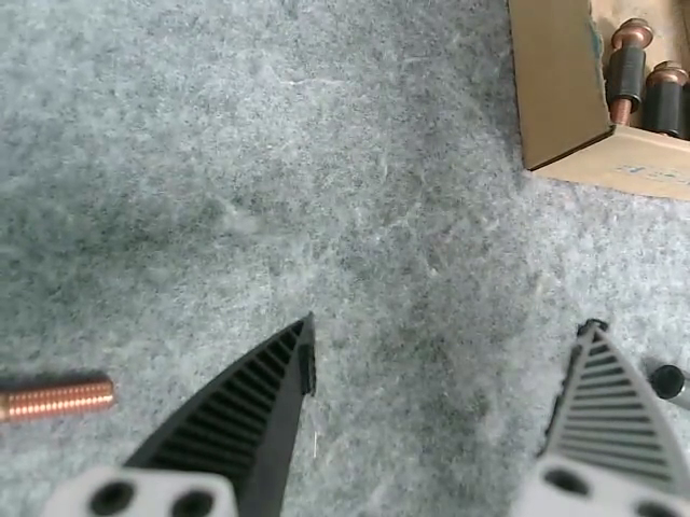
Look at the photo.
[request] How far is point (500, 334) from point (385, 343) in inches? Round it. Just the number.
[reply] 2
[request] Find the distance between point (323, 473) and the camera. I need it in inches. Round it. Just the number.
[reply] 7
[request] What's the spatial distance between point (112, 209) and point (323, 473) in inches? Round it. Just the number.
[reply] 5
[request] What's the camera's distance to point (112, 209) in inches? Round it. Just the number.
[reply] 7
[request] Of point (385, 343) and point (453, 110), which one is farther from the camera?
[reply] point (453, 110)
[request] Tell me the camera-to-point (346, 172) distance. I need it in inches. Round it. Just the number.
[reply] 8
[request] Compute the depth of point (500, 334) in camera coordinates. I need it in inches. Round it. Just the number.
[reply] 9
